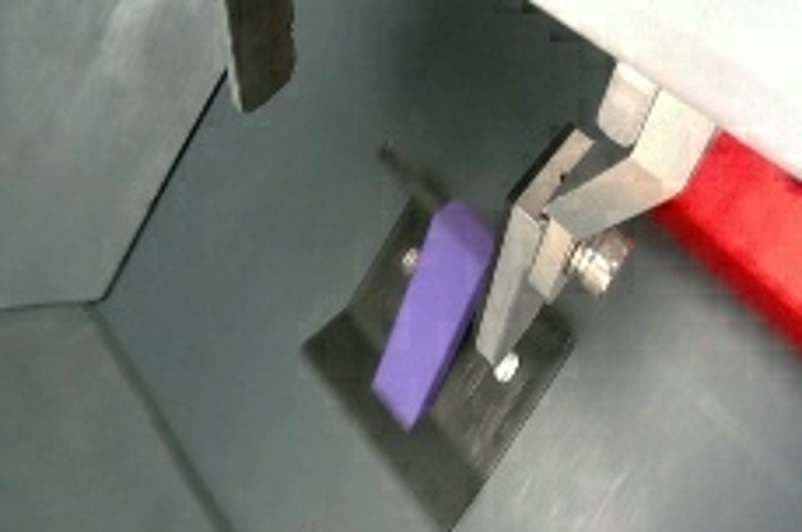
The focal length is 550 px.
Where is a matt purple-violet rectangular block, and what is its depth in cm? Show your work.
Pixel: (443, 299)
Edge pixels: (404, 306), (467, 328)
Span in pixels = √((467 - 404)² + (328 - 306)²) = 67 px
Actual span ≈ 3.4 cm
Depth = focal length × actual span / span in pixels = 550 × 3.4 / 67 = 27.9 cm
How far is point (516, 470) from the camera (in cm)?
32.0
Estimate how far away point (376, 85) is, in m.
0.375
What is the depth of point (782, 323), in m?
0.260
